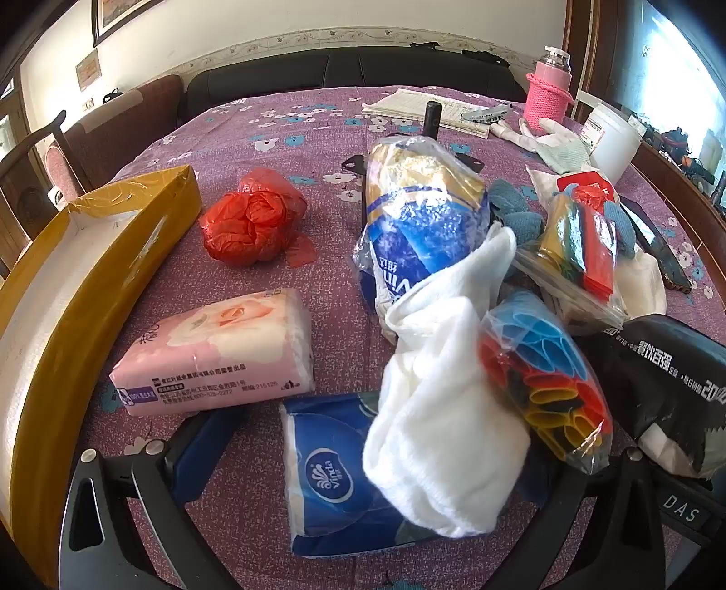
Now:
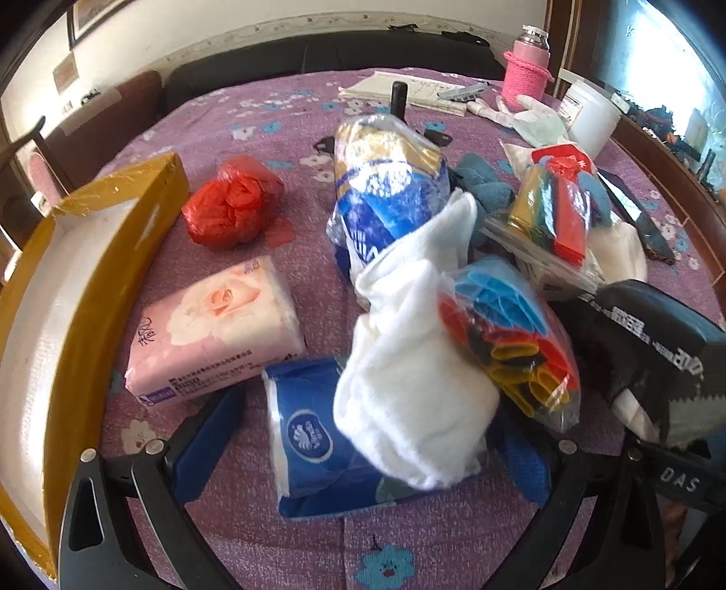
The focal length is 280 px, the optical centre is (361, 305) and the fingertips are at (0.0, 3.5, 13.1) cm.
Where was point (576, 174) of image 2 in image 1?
[602, 204]
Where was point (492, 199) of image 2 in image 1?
[522, 230]
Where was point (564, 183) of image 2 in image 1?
[590, 213]
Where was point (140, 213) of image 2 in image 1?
[145, 223]
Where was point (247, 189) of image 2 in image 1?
[269, 205]
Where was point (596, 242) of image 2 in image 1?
[619, 274]
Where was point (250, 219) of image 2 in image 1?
[271, 236]
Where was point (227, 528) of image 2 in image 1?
[232, 555]
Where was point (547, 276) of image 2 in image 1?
[574, 311]
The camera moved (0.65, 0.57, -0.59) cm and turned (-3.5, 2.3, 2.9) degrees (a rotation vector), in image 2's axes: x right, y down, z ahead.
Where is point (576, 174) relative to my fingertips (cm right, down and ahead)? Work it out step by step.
Same point in image 1: (602, 204)
Lens distortion: too large to triangulate
Depth ≈ 14.1 cm
Right of the camera ≈ 15.5 cm
Down from the camera ≈ -9.5 cm
Offset = (right, down, depth) − fingertips = (15.5, -9.5, 14.1) − (0.0, 3.5, 13.1) = (15.5, -13.0, 1.0) cm
Between the fingers? no
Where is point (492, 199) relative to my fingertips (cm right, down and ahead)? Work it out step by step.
Same point in image 1: (522, 230)
Lens distortion: too large to triangulate
Depth ≈ 12.6 cm
Right of the camera ≈ 6.7 cm
Down from the camera ≈ -5.4 cm
Offset = (right, down, depth) − fingertips = (6.7, -5.4, 12.6) − (0.0, 3.5, 13.1) = (6.7, -8.9, -0.5) cm
Between the fingers? no
